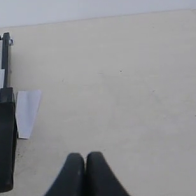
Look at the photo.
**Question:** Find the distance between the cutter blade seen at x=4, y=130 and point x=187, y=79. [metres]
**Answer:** 0.290 metres

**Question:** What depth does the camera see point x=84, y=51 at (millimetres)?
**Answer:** 553 millimetres

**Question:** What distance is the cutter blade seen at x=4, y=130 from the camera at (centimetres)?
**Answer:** 29.7 centimetres

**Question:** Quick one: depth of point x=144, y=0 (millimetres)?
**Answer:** 658 millimetres

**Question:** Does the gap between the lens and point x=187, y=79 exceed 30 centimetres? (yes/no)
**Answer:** Yes

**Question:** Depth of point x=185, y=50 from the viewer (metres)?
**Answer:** 0.544 metres

